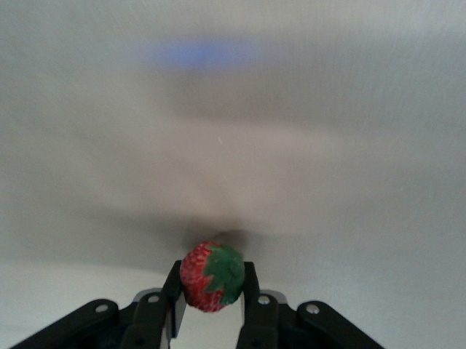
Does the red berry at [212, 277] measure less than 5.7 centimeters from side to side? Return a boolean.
True
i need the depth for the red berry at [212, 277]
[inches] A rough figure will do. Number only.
5
